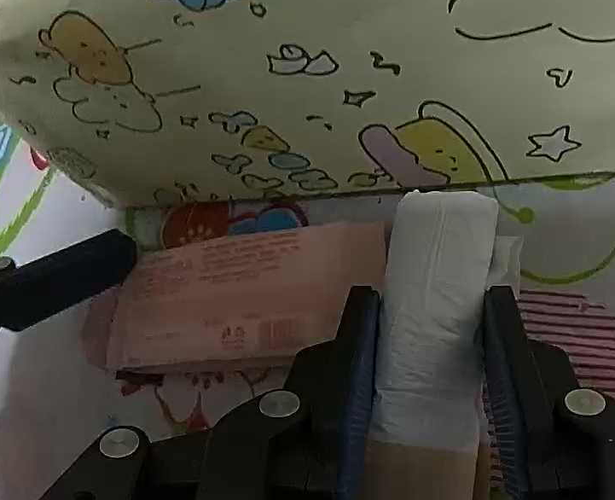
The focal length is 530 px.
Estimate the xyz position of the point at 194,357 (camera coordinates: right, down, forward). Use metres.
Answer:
(-0.033, 0.031, 0.147)

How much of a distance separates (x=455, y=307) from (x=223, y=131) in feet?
0.234

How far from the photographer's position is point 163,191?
0.168 m

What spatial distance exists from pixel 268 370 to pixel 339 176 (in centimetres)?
5.7

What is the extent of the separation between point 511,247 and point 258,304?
70mm

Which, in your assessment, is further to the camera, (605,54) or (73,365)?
(73,365)

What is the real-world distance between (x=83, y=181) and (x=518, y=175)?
0.139m

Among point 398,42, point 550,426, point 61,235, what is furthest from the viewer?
point 61,235

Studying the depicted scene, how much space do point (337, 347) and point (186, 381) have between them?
2.82 inches

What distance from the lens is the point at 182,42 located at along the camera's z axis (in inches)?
4.05

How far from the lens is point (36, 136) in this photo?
145 millimetres

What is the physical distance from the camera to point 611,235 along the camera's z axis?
12.3 cm

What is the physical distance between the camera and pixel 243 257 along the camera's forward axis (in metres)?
0.153

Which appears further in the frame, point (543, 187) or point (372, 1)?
point (543, 187)

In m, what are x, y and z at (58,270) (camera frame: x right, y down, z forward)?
(-0.079, 0.009, 0.153)

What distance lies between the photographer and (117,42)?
10.4 centimetres

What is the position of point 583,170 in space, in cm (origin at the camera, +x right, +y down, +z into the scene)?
(7.2, -2.0, 12.4)

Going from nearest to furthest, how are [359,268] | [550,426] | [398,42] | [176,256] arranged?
[550,426], [398,42], [359,268], [176,256]

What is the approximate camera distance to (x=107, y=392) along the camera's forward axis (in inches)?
6.40

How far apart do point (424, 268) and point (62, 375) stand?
0.136m

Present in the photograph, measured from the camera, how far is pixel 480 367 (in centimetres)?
10.9

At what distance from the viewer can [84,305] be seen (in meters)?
0.183

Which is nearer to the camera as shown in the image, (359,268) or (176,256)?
(359,268)
